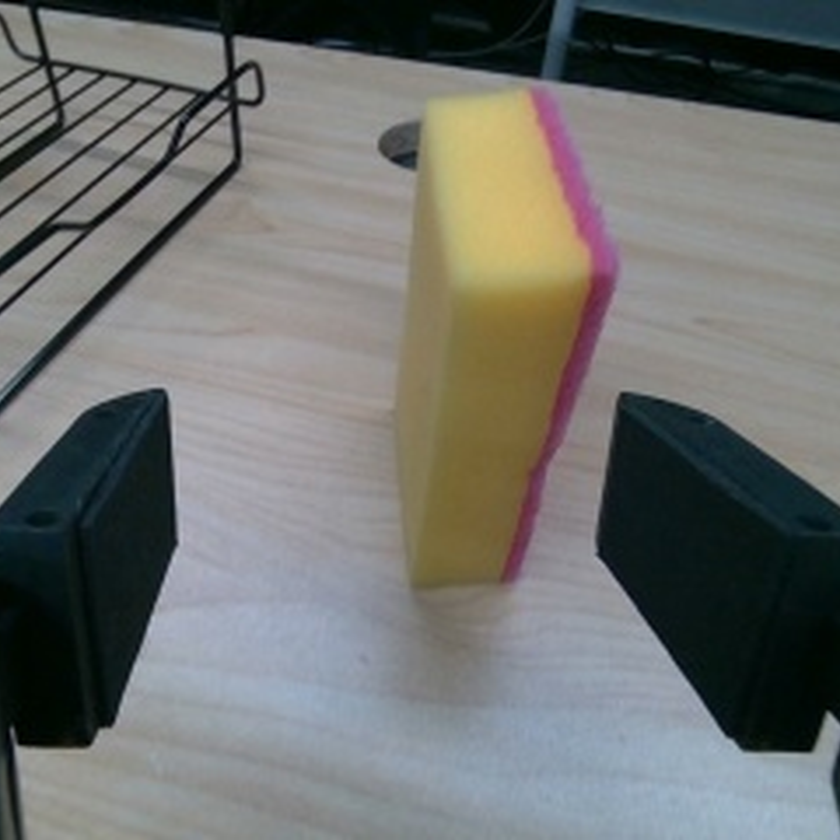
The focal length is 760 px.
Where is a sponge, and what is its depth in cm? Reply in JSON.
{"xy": [498, 330], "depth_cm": 13.9}
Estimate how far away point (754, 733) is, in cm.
7.6
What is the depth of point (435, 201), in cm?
15.3
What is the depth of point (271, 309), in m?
0.29
